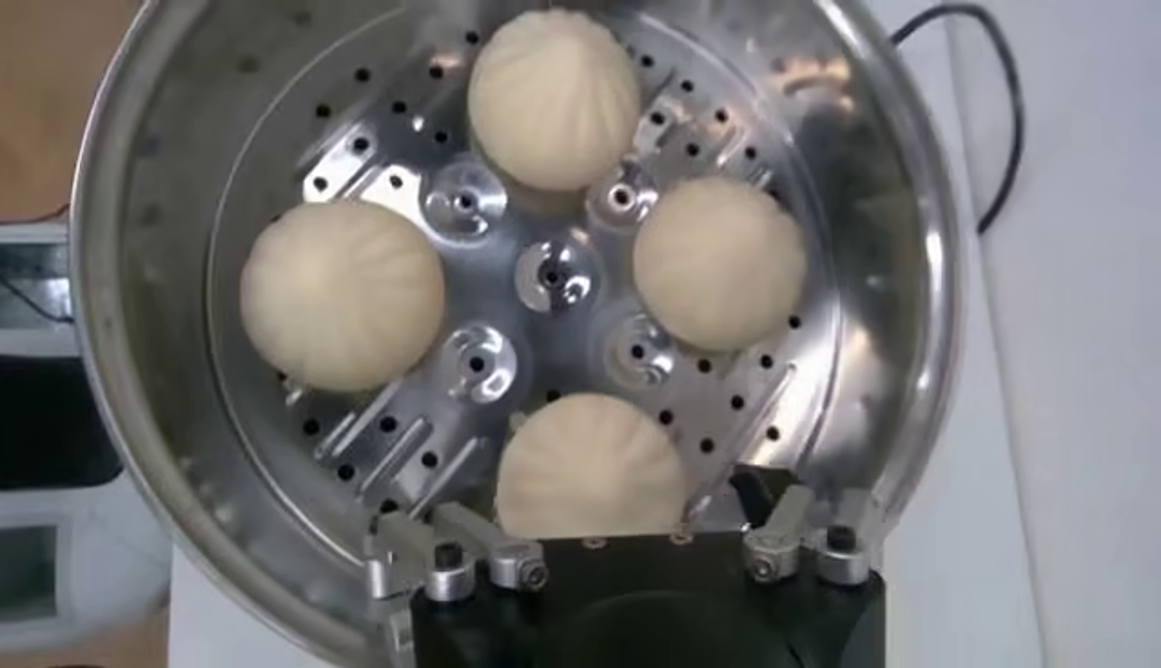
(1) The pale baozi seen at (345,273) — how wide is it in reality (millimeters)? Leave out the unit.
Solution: 70
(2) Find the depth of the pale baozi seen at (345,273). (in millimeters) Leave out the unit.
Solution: 204
